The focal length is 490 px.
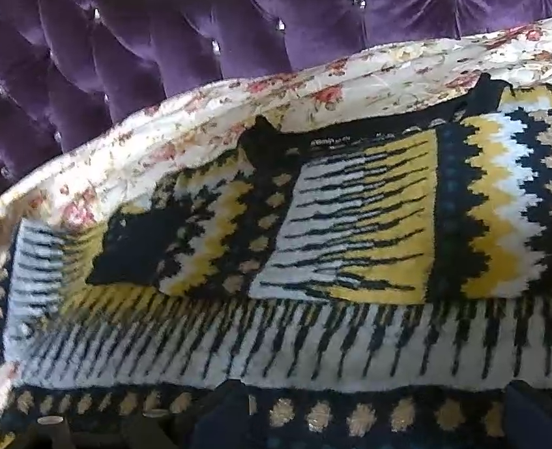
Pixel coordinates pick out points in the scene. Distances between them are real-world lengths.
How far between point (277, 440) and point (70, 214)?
0.333m

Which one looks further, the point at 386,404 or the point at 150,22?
the point at 150,22

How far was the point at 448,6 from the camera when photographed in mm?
410

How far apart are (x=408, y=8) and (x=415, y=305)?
1.160ft

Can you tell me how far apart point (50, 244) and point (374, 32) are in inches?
14.16

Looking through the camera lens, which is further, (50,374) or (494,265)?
(50,374)

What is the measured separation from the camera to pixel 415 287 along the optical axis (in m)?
0.189

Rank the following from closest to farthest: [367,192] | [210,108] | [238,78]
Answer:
[367,192] < [210,108] < [238,78]

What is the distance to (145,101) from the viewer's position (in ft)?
2.085

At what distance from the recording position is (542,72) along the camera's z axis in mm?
302

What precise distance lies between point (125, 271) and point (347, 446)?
0.669 feet

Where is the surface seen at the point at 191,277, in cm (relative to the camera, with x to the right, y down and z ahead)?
(-4.7, 2.8, 26.7)

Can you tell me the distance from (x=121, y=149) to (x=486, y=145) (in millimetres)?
388

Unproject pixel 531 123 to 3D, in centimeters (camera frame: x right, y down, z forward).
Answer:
(12.9, -5.6, 22.4)

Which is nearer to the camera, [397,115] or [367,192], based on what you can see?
[367,192]

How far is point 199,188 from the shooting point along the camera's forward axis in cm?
35.8

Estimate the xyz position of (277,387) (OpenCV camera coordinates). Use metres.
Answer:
(-0.001, 0.064, 0.187)

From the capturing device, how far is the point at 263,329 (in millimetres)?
214

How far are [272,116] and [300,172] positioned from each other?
11.8cm

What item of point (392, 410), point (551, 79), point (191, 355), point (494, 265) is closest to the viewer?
point (392, 410)

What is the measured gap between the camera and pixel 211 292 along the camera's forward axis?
24.8cm

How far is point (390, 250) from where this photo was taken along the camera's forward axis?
21.0cm

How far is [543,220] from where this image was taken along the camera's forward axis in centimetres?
18.2
